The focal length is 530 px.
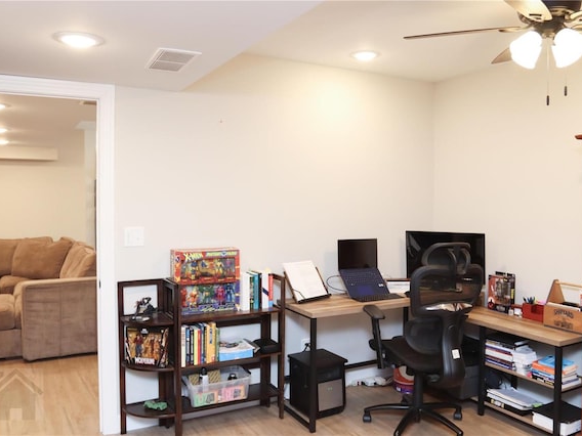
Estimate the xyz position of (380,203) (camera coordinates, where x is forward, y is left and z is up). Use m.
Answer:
(4.17, -0.71, 0.12)

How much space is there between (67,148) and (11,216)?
1.23m

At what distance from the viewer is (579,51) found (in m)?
2.16

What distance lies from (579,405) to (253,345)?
210cm

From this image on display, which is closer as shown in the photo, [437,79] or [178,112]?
[178,112]

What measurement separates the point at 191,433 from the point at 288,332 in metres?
0.94

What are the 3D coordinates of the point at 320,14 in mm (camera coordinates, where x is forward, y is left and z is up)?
(2777, -154, 1068)

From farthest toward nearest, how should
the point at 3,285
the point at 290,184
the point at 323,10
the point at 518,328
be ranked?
1. the point at 3,285
2. the point at 290,184
3. the point at 518,328
4. the point at 323,10

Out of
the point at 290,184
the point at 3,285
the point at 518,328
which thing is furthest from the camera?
the point at 3,285

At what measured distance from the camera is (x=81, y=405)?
3.73 metres

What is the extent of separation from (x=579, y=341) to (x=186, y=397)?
92.6 inches

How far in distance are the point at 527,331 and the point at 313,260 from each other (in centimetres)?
150

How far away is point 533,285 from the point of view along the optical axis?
11.9 feet

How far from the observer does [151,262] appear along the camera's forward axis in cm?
333

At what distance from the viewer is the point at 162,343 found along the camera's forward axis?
3.12 metres

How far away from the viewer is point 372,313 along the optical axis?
321cm

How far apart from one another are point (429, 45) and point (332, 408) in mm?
2434

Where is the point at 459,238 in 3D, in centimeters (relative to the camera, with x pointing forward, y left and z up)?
(374, -120, -15)

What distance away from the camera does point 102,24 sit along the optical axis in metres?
2.08

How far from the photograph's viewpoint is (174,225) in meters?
3.40

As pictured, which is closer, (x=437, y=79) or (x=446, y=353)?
(x=446, y=353)

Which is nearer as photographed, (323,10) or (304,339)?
(323,10)

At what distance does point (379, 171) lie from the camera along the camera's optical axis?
4.16m
